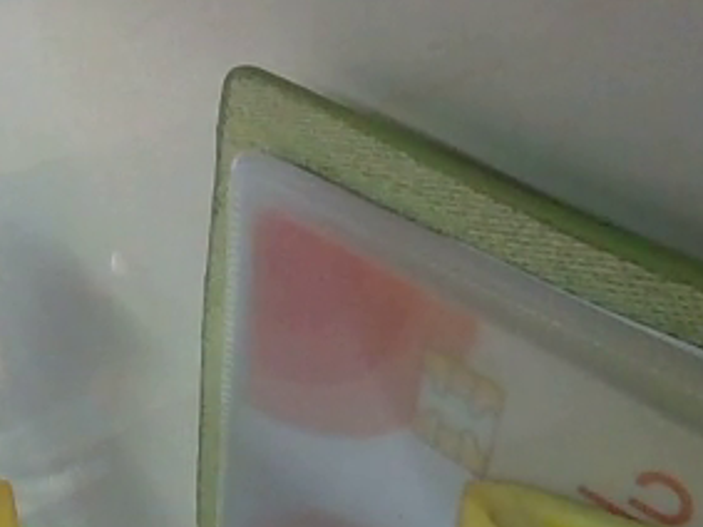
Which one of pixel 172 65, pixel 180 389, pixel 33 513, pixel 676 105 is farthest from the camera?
pixel 33 513

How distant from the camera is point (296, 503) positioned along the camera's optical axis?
0.120m

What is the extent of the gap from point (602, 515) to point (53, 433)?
19.7cm

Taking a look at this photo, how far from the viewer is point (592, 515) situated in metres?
0.087

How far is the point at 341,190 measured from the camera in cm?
10.0

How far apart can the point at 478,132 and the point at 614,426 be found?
0.034m

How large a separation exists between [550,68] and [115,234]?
112mm

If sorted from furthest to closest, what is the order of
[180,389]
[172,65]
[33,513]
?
[33,513] → [180,389] → [172,65]

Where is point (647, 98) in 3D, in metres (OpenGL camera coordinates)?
(0.026, 0.015, -0.088)

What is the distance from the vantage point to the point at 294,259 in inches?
4.14

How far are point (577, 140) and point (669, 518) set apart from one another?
3.4 cm

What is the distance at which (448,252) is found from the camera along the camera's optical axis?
0.092 metres

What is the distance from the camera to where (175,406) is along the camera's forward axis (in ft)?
0.617

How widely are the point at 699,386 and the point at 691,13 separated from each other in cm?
3.0

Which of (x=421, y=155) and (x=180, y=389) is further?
(x=180, y=389)

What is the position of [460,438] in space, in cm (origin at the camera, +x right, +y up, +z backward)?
(1.0, -1.7, -9.8)

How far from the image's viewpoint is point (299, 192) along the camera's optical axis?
0.102 m

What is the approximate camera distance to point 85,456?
24.0 centimetres

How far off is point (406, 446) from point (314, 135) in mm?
33

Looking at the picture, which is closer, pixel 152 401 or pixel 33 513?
pixel 152 401

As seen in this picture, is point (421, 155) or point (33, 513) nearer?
point (421, 155)

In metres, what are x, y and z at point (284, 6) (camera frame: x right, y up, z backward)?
(-0.009, 0.033, -0.123)

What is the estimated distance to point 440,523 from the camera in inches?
4.11
